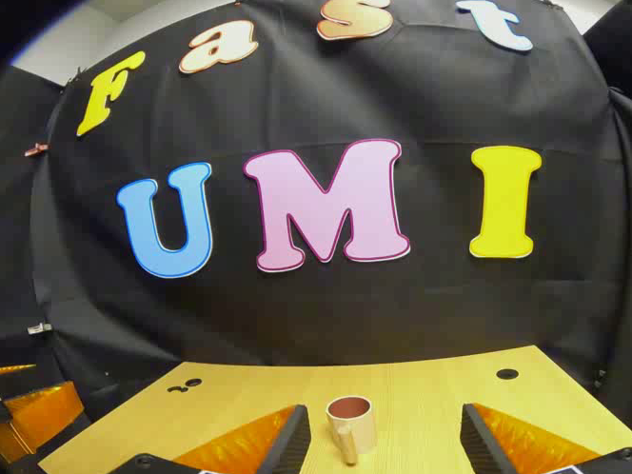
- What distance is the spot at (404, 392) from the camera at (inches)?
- 21.6 in
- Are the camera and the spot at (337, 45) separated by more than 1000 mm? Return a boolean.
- false
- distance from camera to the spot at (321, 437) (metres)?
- 0.443 m
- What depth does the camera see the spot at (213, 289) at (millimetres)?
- 756 mm
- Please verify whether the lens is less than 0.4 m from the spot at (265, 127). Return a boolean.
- false
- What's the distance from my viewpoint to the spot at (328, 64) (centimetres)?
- 63.5 cm
